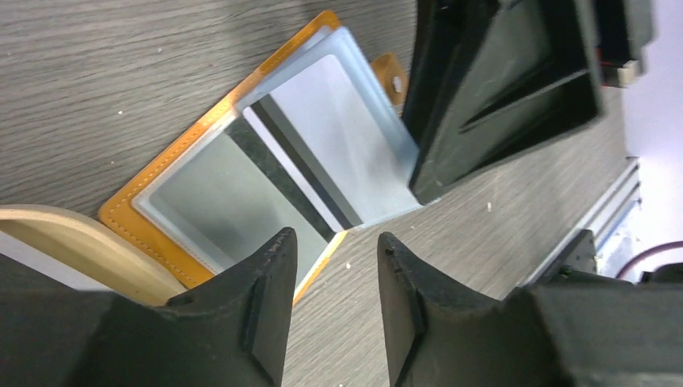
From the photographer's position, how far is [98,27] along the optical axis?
0.455 ft

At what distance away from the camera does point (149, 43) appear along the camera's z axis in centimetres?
14.9

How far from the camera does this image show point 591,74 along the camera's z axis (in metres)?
0.126

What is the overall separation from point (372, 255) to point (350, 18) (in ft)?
0.492

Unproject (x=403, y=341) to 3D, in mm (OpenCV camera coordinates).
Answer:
(15, 35, 83)

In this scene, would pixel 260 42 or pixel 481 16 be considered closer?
pixel 481 16

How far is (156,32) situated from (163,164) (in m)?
0.058

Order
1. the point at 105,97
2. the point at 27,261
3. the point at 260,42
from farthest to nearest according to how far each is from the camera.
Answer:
the point at 260,42 → the point at 105,97 → the point at 27,261

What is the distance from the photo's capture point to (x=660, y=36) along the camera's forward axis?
0.447 m

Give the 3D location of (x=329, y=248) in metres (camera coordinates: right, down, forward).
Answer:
(-0.007, 0.031, 0.202)

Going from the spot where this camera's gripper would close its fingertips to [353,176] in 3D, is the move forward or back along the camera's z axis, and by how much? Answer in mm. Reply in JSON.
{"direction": "forward", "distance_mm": 26}

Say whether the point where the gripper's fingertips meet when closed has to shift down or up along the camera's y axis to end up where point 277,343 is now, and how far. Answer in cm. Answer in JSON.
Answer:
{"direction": "down", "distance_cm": 2.5}

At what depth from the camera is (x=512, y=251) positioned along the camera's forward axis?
0.337m

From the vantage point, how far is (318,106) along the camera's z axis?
15.5cm

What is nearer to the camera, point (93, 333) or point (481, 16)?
point (93, 333)

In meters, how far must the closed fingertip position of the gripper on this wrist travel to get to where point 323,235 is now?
0.050

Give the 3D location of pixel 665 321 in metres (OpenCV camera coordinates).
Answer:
(0.030, 0.012, 0.032)

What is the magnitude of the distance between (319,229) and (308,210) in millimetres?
13

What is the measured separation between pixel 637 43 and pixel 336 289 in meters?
0.182

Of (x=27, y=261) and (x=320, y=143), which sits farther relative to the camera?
(x=320, y=143)

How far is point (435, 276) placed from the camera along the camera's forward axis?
0.298ft

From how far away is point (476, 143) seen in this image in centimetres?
14.8

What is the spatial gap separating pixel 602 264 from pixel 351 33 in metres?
0.477

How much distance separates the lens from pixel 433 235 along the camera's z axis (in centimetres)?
26.7

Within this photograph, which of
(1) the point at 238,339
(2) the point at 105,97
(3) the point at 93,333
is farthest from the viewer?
(2) the point at 105,97

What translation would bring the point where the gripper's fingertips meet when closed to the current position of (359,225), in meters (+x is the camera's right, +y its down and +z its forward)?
(0.013, -0.001, 0.048)

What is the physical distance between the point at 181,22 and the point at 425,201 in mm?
137
